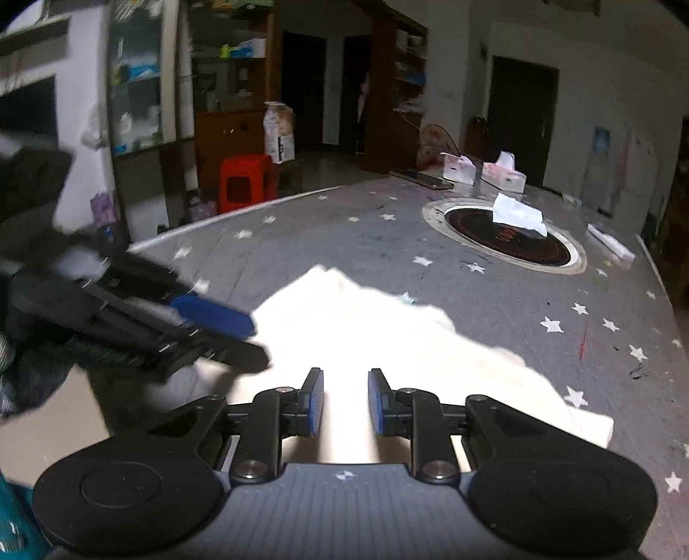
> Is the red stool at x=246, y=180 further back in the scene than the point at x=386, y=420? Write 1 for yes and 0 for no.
1
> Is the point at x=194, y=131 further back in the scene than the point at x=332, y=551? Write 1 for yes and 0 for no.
1
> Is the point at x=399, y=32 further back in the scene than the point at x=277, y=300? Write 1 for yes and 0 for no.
1
